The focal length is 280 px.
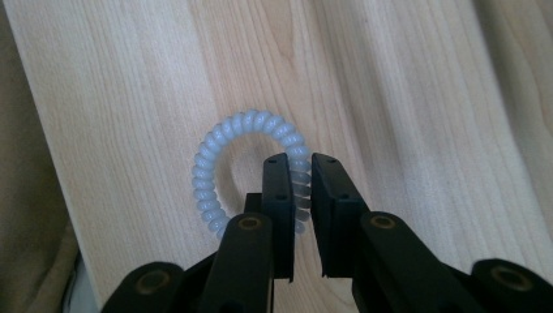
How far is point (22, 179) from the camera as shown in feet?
0.46

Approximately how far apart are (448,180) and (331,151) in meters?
0.06

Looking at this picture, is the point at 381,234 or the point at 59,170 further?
the point at 59,170

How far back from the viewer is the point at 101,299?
5.35 inches

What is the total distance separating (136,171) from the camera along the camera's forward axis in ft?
0.44

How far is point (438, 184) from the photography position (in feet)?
0.43

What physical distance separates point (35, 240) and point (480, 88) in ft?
0.77

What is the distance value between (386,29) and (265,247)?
11.7 centimetres

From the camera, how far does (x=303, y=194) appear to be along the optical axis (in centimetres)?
10.1

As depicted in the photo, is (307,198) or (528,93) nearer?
(307,198)

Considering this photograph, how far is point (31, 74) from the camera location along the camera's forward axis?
131 millimetres

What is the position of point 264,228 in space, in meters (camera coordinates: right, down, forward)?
(-0.003, 0.017, 0.068)

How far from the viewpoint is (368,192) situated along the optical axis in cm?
13.3

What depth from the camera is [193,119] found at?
0.13 meters

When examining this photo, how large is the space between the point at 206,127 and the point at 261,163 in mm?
31

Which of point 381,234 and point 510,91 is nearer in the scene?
point 381,234

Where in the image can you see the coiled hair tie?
(215,157)

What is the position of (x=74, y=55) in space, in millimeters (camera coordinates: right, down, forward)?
(-94, -47, 131)
